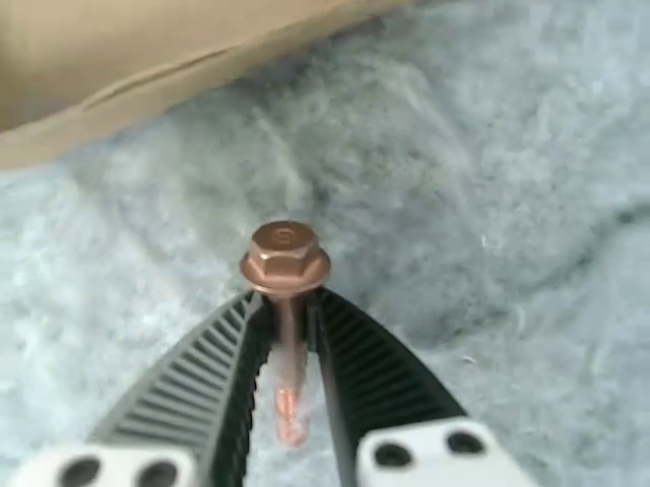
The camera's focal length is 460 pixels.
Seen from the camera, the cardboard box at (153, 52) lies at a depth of 0.145 m.
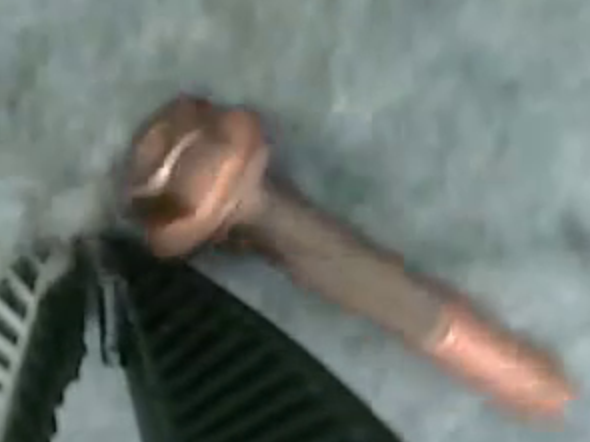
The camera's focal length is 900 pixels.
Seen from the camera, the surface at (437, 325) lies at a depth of 0.121 m.
